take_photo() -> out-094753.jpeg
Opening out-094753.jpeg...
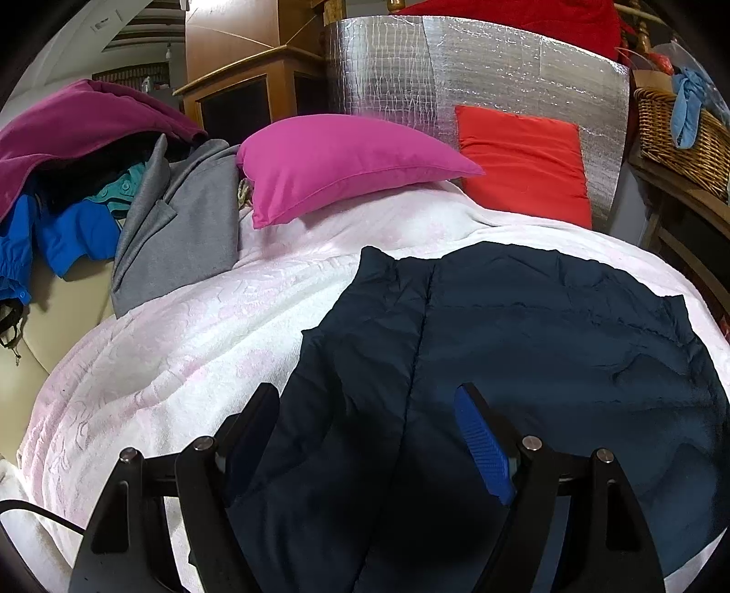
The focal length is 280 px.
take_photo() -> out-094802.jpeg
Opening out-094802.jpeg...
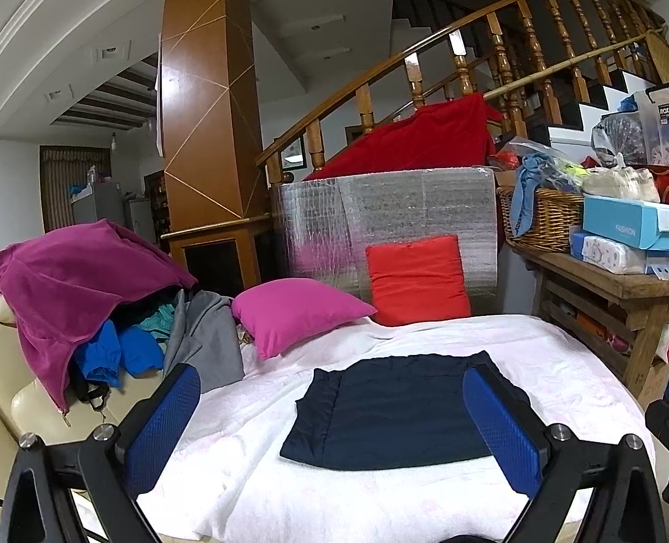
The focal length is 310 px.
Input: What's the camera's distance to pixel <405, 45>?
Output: 3.335m.
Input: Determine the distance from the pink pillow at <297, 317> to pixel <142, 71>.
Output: 3.809m.
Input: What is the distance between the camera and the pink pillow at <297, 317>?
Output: 0.914m.
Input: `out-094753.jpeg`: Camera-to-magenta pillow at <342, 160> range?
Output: 0.356m.
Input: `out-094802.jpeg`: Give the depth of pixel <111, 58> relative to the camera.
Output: 1.913m.
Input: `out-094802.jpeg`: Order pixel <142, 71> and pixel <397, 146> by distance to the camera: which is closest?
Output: Pixel <397, 146>.
